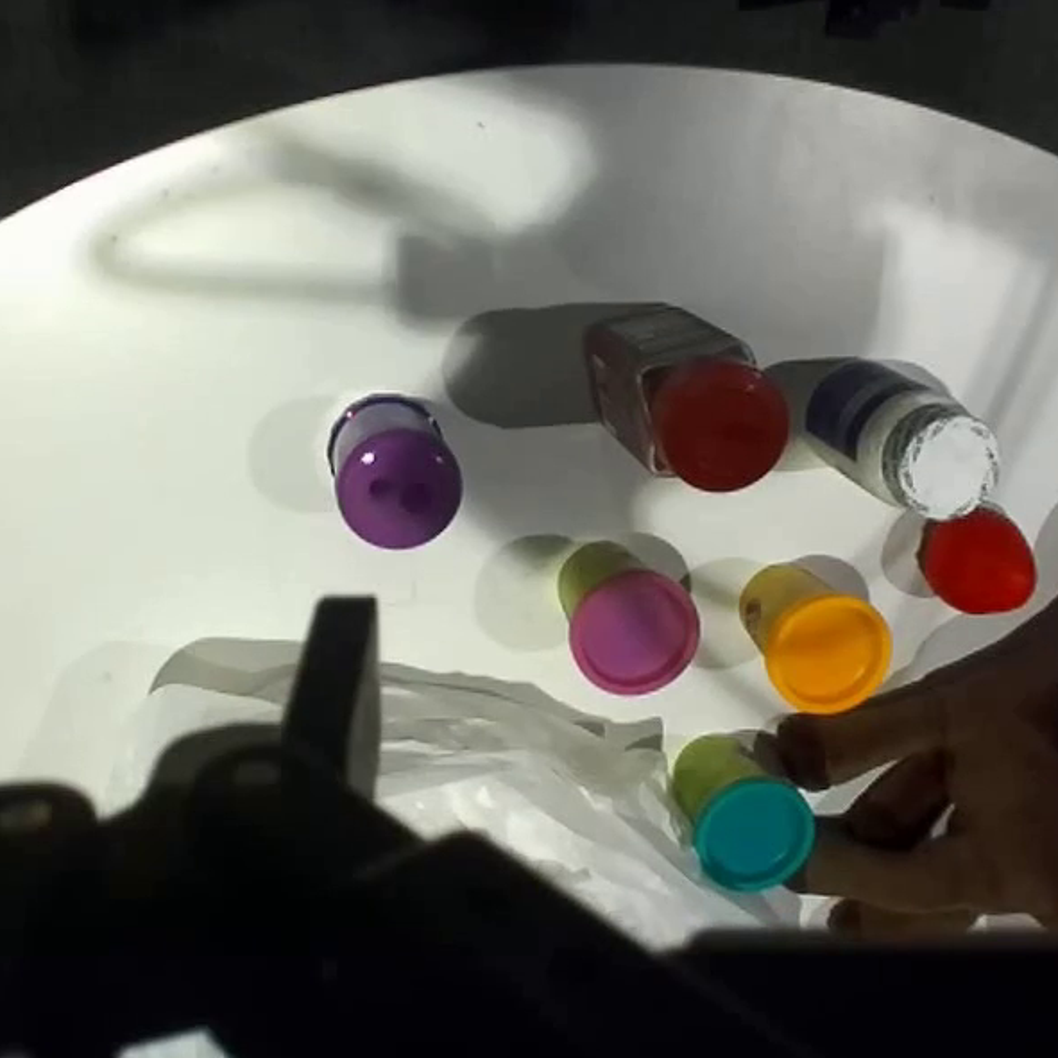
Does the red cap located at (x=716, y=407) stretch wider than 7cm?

Nope

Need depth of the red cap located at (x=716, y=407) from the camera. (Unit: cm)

That's 42.3cm.

